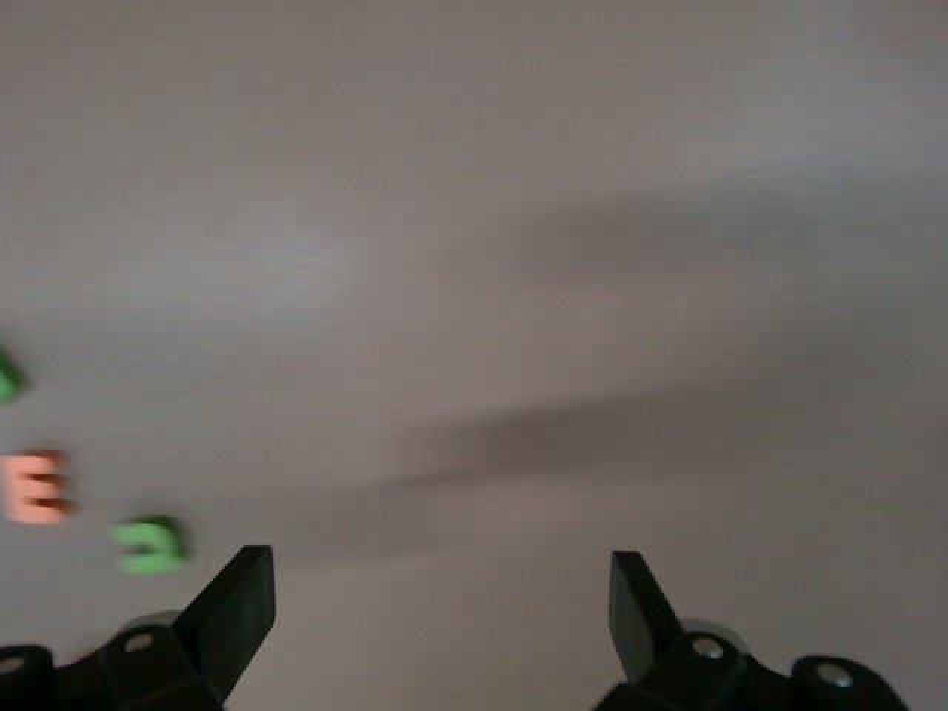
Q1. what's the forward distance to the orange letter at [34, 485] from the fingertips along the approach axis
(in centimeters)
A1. approx. 8.8 cm

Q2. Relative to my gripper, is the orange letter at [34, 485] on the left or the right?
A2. left

